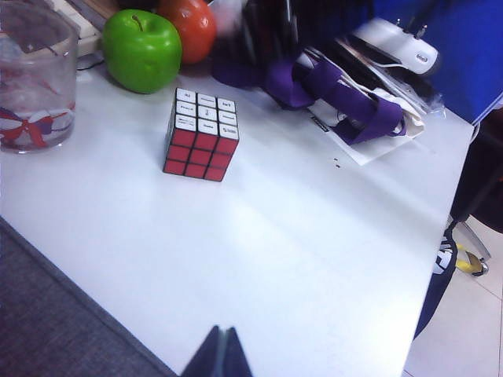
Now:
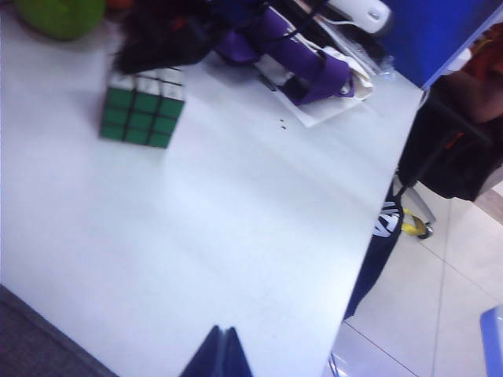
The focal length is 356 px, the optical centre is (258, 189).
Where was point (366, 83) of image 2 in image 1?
[417, 122]
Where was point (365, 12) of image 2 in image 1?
[414, 55]
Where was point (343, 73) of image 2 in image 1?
[396, 115]
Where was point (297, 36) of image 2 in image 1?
[349, 81]
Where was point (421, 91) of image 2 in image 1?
[472, 126]
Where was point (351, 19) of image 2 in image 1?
[400, 61]
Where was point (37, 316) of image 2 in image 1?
[133, 342]
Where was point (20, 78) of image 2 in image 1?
[111, 129]
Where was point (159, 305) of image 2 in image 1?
hidden
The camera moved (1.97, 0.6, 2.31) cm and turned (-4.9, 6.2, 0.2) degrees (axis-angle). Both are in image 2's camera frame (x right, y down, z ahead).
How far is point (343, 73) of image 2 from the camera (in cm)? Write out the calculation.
Same point in image 1: (396, 115)
Lens distortion: small
Without the rotation = (396, 115) rotated by (4.9, -6.2, -0.2) degrees = (355, 85)
Parallax in x = 355 - 343 = 12 px
Pixels from centre = 355 - 258 = 97 px
Depth = (focal length * move right - pixels from centre * move ahead) / parallax = (356 * 1.97 - 97 * 2.31) / 12 = (701.32 - 224.07) / 12 = 477.25 / 12 = 39.8 cm
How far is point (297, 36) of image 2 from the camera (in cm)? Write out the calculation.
Same point in image 1: (349, 81)
Lens distortion: small
Without the rotation = (349, 81) rotated by (4.9, -6.2, -0.2) degrees = (311, 49)
Parallax in x = 311 - 297 = 14 px
Pixels from centre = 311 - 258 = 53 px
Depth = (focal length * move right - pixels from centre * move ahead) / parallax = (356 * 1.97 - 53 * 2.31) / 14 = (701.32 - 122.43) / 14 = 578.89 / 14 = 41.3 cm
